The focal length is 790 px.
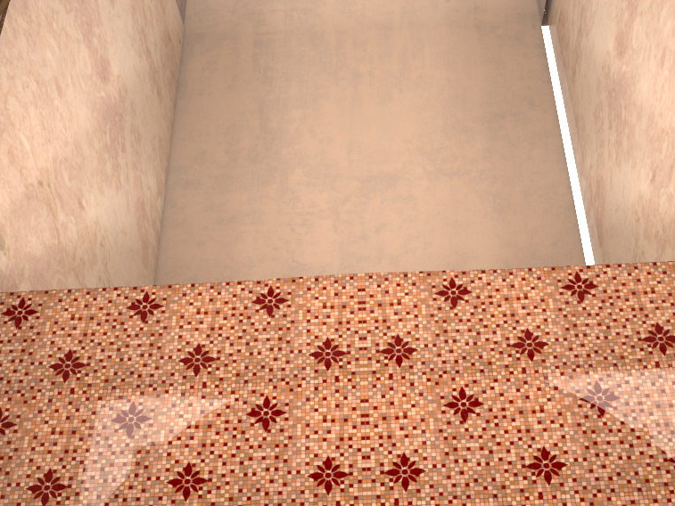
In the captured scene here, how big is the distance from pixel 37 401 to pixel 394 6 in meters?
6.78

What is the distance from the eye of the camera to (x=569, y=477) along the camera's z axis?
3.01 meters

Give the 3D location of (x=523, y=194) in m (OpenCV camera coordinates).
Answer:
(1.77, -0.55, 7.44)

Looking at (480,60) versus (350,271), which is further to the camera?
(480,60)

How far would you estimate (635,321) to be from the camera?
336 cm

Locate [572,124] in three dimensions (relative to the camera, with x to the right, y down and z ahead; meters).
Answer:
(2.29, -1.25, 7.65)

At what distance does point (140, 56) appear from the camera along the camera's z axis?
728 cm

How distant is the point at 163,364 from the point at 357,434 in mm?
907

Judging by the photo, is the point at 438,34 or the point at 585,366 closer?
the point at 585,366

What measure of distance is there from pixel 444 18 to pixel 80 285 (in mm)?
5225

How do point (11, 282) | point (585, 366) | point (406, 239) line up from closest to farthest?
1. point (585, 366)
2. point (11, 282)
3. point (406, 239)

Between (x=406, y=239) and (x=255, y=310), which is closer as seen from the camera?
(x=255, y=310)

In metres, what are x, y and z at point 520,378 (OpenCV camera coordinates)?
(0.77, 0.53, 3.26)

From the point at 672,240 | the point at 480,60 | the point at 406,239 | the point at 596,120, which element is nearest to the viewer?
the point at 672,240

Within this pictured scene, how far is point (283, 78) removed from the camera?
8.48 metres

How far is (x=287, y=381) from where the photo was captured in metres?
3.34

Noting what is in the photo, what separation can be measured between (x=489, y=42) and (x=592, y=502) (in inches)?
256

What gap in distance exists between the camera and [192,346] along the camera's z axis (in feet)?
11.4

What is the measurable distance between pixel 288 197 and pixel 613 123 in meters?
3.04

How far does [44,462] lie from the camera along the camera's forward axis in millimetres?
3229

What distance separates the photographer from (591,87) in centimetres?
693

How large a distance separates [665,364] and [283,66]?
6192 mm

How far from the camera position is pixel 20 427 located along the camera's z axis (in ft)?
10.9
